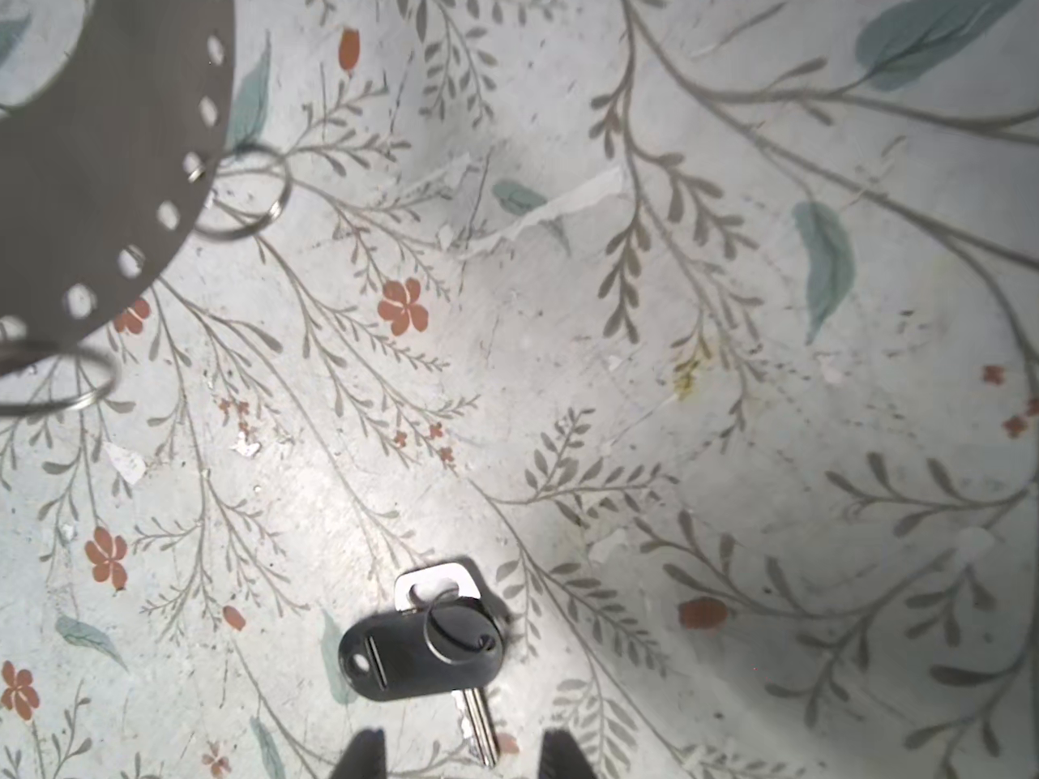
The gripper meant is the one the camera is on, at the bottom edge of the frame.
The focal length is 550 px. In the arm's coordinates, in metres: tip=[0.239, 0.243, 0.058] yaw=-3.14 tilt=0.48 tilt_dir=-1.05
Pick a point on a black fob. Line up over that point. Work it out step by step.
Black fob: pixel (417, 654)
Going straight down, the gripper lands at: (502, 652)
Error right in the image ≈ -0.023 m
Error up in the image ≈ -0.003 m
Image right, in the arm's axes = (cos(yaw), sin(yaw)) = (cos(-3.14), sin(-3.14)) = (-1.000, -0.002)
Image up, in the arm's axes = (-sin(yaw), cos(yaw)) = (0.002, -1.000)
Move = error right × image right + error up × image up = -0.023 × (-1.000, -0.002) + (-0.003) × (0.002, -1.000) = (0.023, 0.003) m
Target = tip + move = (0.239, 0.243) + (0.023, 0.003) = (0.262, 0.246) m
Distance to move = √(0.023² + 0.003²) = 0.023 m
Lined up before the move (within 0.02 m)? 0.023 ≥ 0.02, so no
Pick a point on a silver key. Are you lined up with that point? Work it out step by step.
Silver key: pixel (440, 581)
Going straight down, the gripper lands at: (502, 652)
Error right in the image ≈ -0.018 m
Error up in the image ≈ 0.015 m
Image right, in the arm's axes = (cos(yaw), sin(yaw)) = (cos(-3.14), sin(-3.14)) = (-1.000, -0.002)
Image up, in the arm's axes = (-sin(yaw), cos(yaw)) = (0.002, -1.000)
Move = error right × image right + error up × image up = -0.018 × (-1.000, -0.002) + 0.015 × (0.002, -1.000) = (0.018, -0.015) m
Target = tip + move = (0.239, 0.243) + (0.018, -0.015) = (0.257, 0.228) m
Distance to move = √(0.018² + (-0.015)²) = 0.023 m
Lined up (within 0.02 m)? 0.023 ≥ 0.02, so no
